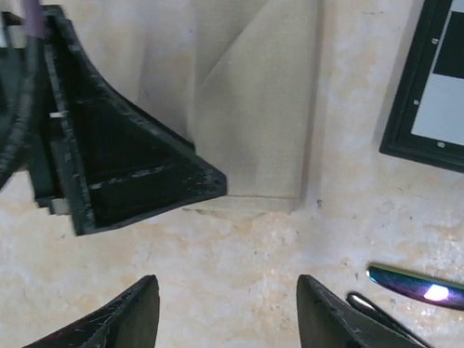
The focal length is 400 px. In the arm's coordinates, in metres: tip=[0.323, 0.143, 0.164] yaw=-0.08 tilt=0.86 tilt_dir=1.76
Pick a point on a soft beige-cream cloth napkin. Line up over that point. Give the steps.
Soft beige-cream cloth napkin: at (256, 46)
Going straight down, the gripper lands at: (292, 244)
Gap right in the image ≈ -0.023 m
Gap up in the image ≈ 0.135 m
Image right, in the arm's axes = (cos(yaw), sin(yaw)) = (cos(-0.08), sin(-0.08)) = (0.997, -0.080)
Image up, in the arm's axes = (-sin(yaw), cos(yaw)) = (0.080, 0.997)
Move = gap right · image right + gap up · image up = -0.023 · (0.997, -0.080) + 0.135 · (0.080, 0.997) = (-0.012, 0.136) m
Goal = tip + move = (0.323, 0.143) + (-0.012, 0.136) = (0.311, 0.279) m
Distance to move = √((-0.012)² + 0.136²) = 0.137 m
Lined up before the move (within 0.02 m)? 0.137 ≥ 0.02, so no
